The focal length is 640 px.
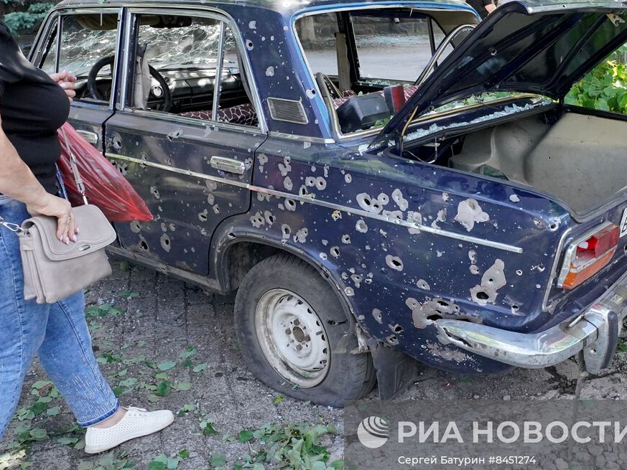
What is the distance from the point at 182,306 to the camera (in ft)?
13.6

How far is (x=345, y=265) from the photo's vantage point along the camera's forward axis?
258cm

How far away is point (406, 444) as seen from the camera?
2868mm

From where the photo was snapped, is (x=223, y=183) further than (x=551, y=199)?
Yes

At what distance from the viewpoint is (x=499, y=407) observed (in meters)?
3.02

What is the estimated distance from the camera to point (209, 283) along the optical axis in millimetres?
3269

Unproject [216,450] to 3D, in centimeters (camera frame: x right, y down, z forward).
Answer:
(-42, 93, 286)

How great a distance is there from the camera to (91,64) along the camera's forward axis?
4.05 meters

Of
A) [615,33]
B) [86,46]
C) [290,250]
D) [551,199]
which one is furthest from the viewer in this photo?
[86,46]

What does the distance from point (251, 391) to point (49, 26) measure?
2.63 m

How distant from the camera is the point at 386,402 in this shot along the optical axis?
3.07 metres

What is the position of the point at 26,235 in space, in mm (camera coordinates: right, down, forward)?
(-917, -1, 2104)

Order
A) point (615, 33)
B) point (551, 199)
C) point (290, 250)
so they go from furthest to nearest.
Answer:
point (615, 33) → point (290, 250) → point (551, 199)

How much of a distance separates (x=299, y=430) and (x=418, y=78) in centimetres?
190

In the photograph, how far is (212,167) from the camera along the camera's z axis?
297 centimetres

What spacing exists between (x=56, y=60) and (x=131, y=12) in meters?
1.03

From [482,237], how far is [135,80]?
216 centimetres

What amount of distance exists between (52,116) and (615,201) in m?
2.06

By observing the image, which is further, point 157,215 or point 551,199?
point 157,215

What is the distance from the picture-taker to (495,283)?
2245 mm

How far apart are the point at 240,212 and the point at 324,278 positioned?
1.65 ft

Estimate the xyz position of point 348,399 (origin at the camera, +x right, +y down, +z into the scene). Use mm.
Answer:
(165, 754, 2975)
